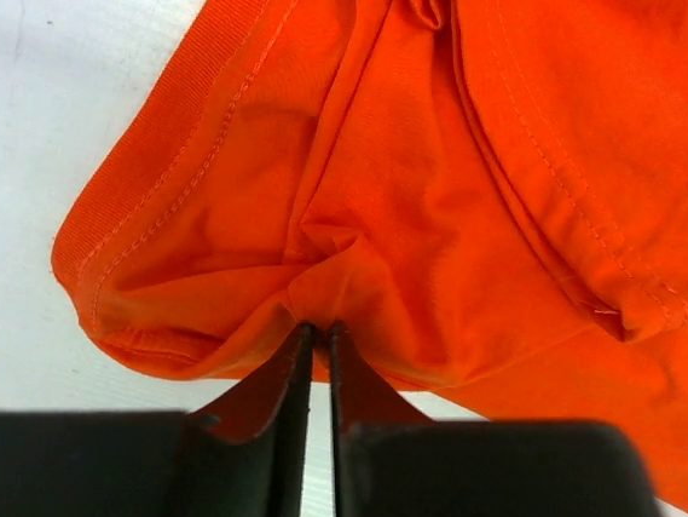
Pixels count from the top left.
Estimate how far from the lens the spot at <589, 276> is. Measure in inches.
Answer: 5.8 in
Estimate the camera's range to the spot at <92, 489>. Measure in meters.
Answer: 0.037 m
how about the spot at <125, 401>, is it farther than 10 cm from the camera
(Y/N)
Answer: Y
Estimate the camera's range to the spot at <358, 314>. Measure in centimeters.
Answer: 15.4 cm
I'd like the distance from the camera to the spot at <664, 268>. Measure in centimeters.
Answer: 14.6 cm
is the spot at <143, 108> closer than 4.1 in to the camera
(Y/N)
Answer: N
